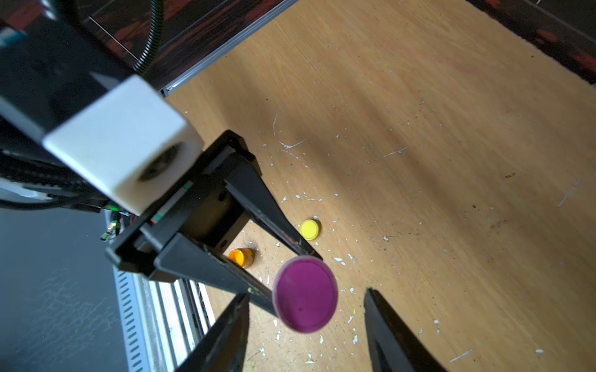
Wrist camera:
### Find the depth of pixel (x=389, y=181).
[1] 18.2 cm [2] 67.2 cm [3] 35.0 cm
[3] 35.0 cm

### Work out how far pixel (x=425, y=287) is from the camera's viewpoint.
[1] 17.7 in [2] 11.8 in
[2] 11.8 in

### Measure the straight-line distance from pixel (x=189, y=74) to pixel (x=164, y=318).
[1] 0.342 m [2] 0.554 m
[2] 0.554 m

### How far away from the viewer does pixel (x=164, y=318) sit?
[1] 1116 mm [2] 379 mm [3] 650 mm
[2] 379 mm

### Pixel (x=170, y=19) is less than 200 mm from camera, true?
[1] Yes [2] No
[2] No

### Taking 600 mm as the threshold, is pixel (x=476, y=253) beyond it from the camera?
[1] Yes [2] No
[2] No

